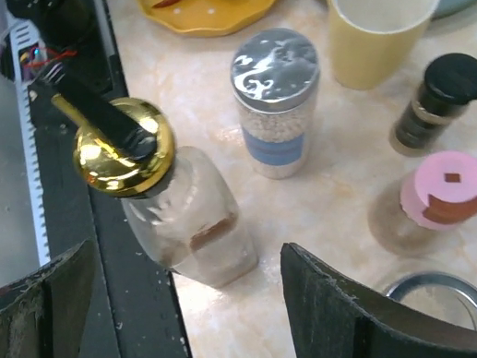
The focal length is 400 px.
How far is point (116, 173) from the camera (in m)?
0.131
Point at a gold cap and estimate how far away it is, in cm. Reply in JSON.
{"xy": [123, 176], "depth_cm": 13.1}
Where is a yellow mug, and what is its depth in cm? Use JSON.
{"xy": [383, 5], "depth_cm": 35.8}
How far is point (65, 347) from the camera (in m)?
0.116
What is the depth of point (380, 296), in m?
0.096
